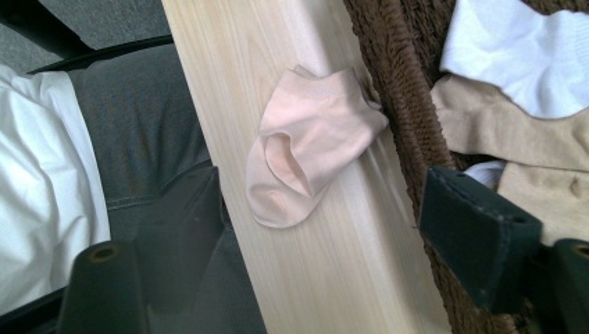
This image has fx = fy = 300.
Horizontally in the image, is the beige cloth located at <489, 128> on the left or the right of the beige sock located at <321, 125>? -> right
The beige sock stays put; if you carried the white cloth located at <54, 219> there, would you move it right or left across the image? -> right
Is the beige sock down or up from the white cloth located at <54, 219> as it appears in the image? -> up
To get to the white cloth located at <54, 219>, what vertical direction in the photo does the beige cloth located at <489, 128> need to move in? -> down
